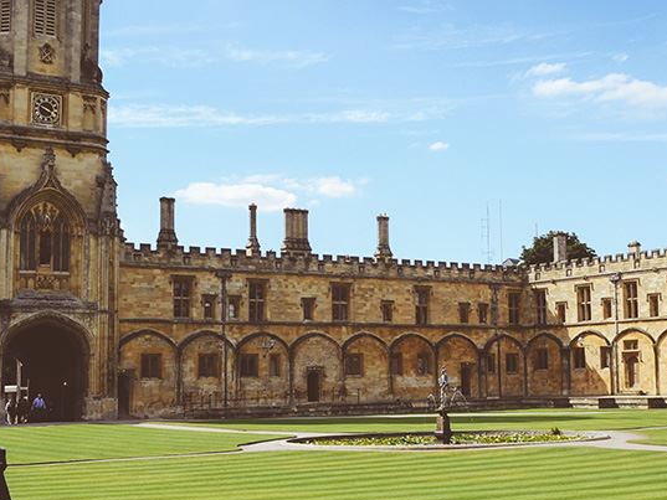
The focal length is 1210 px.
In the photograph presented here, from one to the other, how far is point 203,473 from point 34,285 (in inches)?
1223

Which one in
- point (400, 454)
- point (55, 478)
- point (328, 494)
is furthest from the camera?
point (400, 454)

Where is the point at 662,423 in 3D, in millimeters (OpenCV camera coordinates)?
(10357, 5497, 37437)

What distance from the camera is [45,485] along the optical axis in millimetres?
20645

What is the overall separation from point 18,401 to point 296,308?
1522 centimetres

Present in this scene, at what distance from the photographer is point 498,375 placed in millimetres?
65587

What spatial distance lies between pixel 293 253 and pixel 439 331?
30.4 ft

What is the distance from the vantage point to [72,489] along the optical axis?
1983 cm

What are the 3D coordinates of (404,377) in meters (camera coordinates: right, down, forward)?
(3.66, 6.58, 62.33)

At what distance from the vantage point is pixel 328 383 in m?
60.2

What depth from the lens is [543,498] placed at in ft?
55.1

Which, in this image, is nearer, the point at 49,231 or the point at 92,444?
the point at 92,444

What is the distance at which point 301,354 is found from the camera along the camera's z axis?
5957 cm

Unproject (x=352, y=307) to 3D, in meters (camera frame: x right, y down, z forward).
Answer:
(0.96, 2.88, 61.24)

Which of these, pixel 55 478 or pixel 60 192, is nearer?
pixel 55 478

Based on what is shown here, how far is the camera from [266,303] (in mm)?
59017

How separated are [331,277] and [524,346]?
12.8 meters

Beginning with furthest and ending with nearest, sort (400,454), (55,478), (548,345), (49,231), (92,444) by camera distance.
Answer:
(548,345) > (49,231) > (92,444) > (400,454) > (55,478)

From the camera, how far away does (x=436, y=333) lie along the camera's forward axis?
6363 centimetres

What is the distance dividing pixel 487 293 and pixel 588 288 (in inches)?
220

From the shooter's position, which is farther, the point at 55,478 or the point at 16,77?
the point at 16,77

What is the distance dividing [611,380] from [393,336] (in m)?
11.6

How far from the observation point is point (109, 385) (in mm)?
52629
